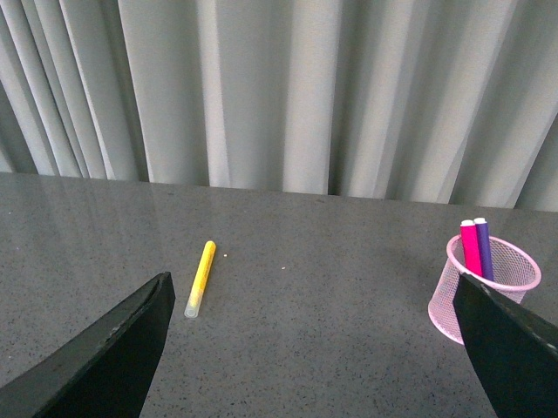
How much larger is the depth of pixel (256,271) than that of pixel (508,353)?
39.7cm

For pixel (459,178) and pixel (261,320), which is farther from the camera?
Pixel (459,178)

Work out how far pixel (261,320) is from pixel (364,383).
12.9cm

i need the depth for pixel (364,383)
34.2cm

